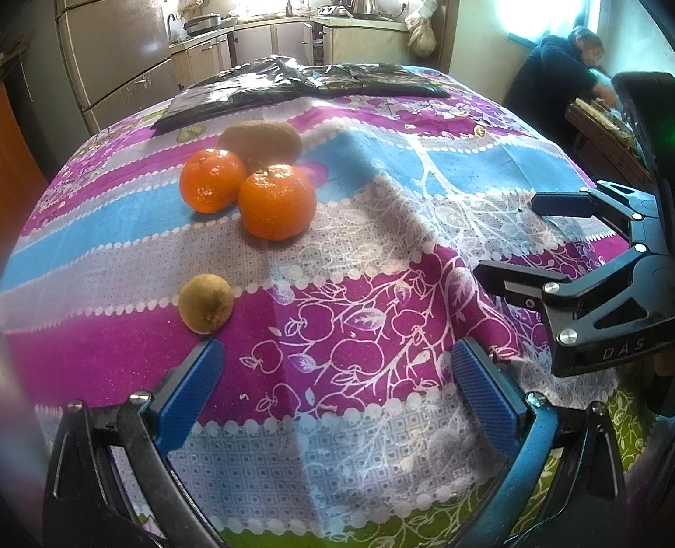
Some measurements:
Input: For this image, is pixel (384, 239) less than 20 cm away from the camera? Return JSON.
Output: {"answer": true}
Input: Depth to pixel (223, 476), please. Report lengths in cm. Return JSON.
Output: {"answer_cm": 7.8}
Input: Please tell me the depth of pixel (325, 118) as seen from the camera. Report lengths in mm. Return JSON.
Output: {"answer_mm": 208}
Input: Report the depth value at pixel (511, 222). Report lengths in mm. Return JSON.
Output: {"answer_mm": 162}
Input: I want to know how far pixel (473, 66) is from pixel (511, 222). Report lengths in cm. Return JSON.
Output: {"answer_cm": 145.7}
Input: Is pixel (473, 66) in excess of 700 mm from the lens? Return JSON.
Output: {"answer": true}
